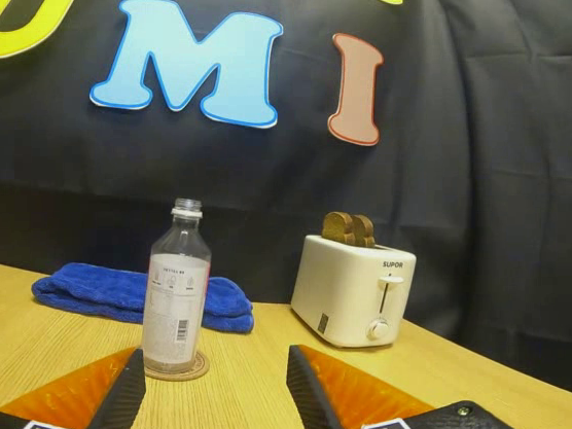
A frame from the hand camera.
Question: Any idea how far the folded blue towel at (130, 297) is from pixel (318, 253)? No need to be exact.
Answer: 12 inches

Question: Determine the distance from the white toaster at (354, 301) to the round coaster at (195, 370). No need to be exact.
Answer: 9 inches

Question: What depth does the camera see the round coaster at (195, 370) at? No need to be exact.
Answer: 12 inches

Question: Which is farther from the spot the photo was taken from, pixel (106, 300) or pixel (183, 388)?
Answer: pixel (106, 300)

